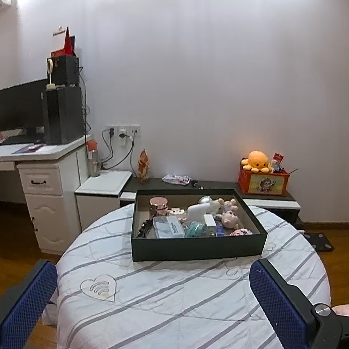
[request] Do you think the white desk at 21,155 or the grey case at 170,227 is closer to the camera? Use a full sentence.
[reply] Weighing the white desk at 21,155 against the grey case at 170,227 for camera distance, the nearer is the grey case.
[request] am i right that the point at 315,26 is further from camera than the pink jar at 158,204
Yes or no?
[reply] Yes.
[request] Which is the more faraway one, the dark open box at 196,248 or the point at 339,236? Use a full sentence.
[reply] Seen from the camera, of the dark open box at 196,248 and the point at 339,236 the further one is the point at 339,236.
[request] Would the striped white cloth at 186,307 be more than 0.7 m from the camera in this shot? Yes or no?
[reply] No.
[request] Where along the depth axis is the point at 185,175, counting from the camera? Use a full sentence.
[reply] Along the camera's viewing axis, the point at 185,175 is 172.9 cm out.
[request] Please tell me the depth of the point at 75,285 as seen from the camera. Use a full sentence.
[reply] The estimated depth of the point at 75,285 from the camera is 34.7 cm.
